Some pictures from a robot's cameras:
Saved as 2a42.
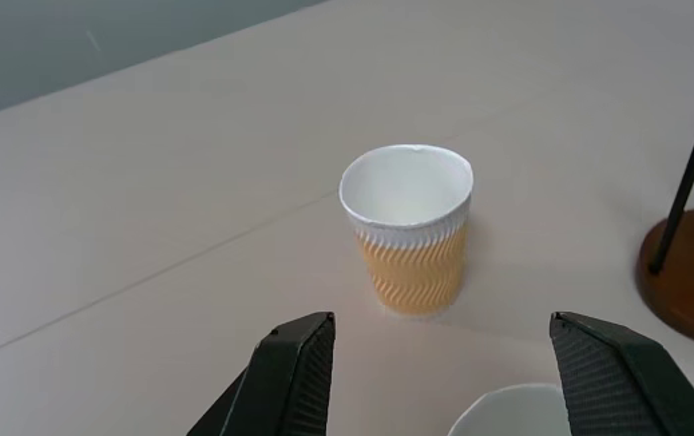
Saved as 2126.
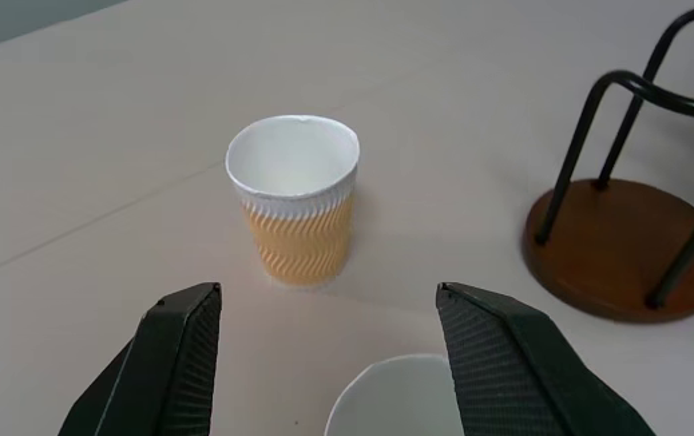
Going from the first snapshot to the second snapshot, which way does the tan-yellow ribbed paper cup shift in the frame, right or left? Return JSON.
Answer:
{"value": "left"}
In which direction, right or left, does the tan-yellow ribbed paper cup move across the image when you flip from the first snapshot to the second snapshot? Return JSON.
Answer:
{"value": "left"}
